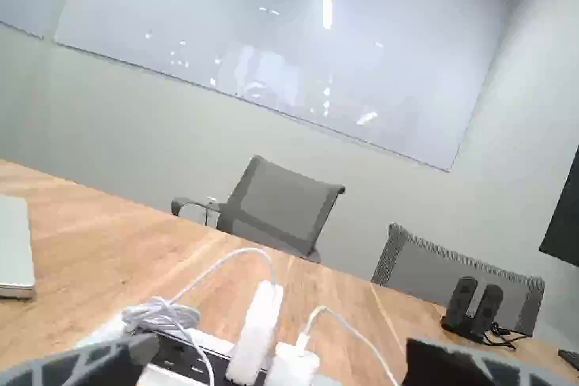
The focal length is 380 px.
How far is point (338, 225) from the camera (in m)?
2.621
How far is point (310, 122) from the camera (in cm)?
254.1
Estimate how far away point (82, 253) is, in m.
0.507
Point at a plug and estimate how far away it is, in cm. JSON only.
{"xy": [258, 333], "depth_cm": 32.5}
